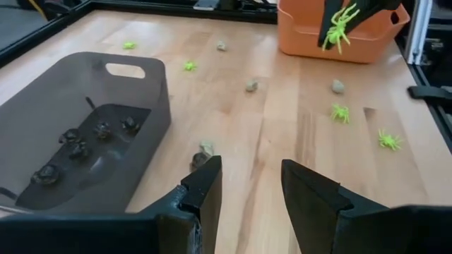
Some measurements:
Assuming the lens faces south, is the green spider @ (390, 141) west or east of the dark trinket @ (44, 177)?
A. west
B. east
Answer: A.
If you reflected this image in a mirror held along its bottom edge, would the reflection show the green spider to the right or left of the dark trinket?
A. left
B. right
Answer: B.
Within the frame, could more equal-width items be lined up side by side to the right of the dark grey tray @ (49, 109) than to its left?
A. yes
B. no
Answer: A.
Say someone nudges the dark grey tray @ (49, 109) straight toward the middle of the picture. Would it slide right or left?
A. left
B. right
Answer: B.
